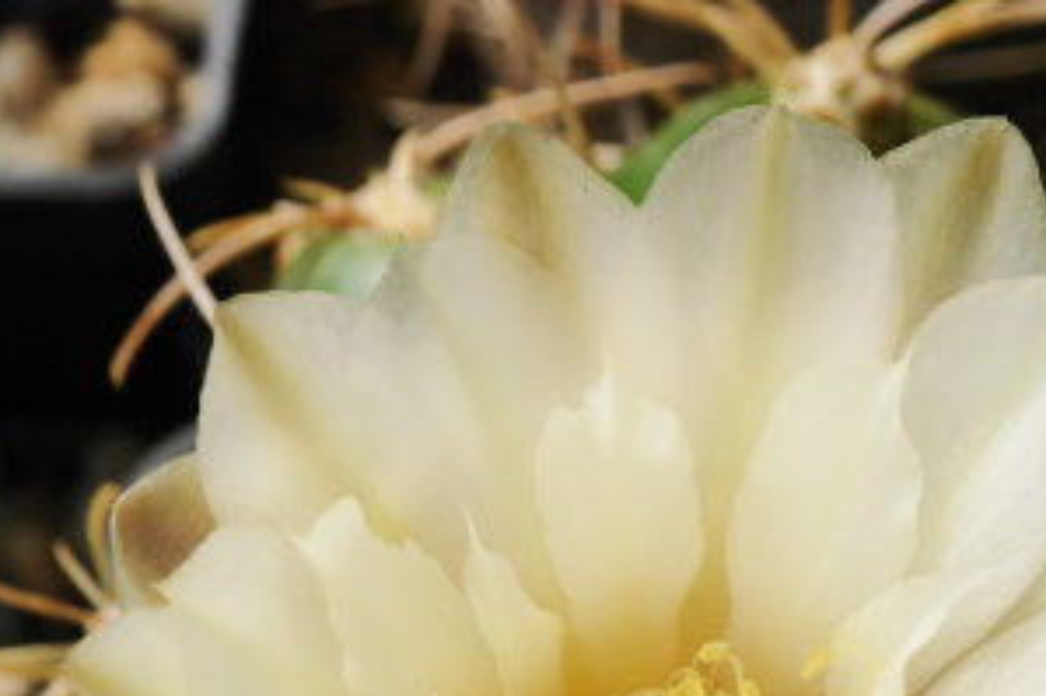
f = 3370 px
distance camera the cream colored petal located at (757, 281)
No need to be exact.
Looks like 14 cm.
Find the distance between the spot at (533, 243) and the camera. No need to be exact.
Depth: 14 cm.
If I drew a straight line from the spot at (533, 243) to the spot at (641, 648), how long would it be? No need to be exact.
Around 2 cm.
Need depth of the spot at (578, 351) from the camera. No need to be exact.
14 cm from the camera.
